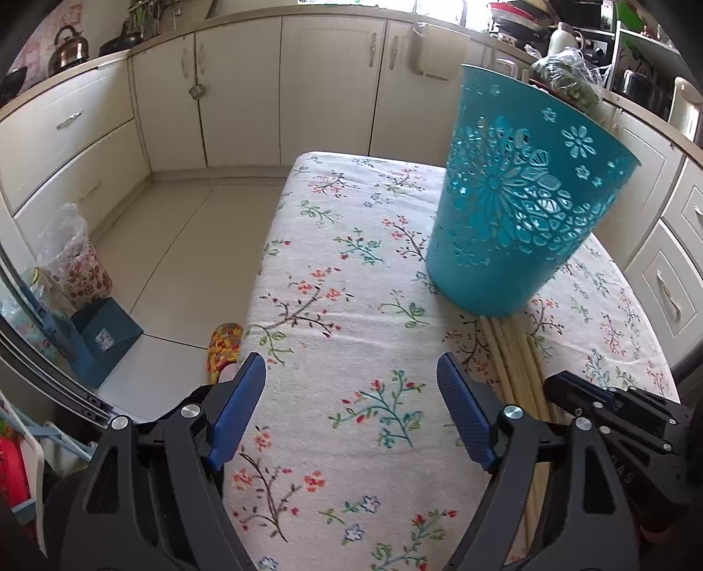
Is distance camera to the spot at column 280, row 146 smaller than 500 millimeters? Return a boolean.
false
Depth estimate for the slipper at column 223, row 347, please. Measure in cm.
51.6 centimeters
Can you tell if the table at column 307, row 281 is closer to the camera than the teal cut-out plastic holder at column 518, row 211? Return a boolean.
false
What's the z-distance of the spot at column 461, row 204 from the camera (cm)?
15.5 centimeters
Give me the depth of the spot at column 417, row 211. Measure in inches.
10.7 inches
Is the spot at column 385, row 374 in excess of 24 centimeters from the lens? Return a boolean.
false
